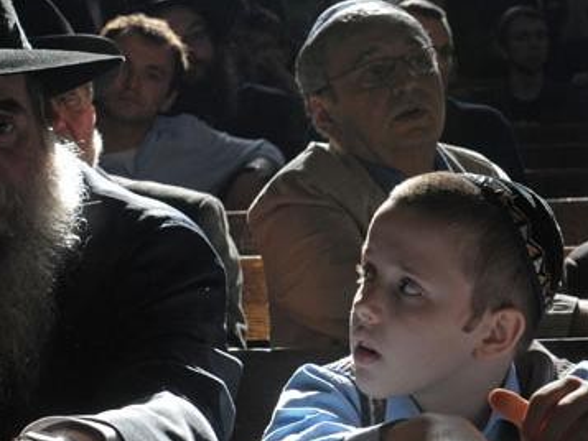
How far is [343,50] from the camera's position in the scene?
509cm

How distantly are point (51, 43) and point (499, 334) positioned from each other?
104 inches

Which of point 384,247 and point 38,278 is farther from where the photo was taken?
point 38,278

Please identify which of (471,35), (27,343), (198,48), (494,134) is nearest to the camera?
(27,343)

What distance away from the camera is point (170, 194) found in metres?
5.06

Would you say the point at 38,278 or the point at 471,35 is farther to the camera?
the point at 471,35

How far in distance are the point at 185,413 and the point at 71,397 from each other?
1.38 ft

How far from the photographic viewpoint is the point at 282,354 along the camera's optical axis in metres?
3.84

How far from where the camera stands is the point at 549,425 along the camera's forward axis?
230cm

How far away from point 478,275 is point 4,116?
40.3 inches

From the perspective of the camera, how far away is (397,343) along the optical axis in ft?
8.66

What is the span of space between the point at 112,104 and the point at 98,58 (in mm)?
3425

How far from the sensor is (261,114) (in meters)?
9.20

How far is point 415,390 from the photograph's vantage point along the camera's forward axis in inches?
107

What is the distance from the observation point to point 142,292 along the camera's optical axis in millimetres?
3188

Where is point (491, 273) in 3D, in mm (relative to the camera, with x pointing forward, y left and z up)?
(2697, -279, -76)

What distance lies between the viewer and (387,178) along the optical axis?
4.93 meters

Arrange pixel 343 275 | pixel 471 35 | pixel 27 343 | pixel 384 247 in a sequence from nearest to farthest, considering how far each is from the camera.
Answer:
pixel 384 247, pixel 27 343, pixel 343 275, pixel 471 35

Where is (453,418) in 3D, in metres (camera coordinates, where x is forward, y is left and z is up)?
(2.44, -0.20, -0.25)

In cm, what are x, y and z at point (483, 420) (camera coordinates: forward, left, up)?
(277, -27, -29)

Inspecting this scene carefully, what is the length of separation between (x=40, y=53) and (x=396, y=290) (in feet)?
3.27

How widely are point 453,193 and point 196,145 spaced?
4.57m

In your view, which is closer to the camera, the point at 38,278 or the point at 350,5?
the point at 38,278
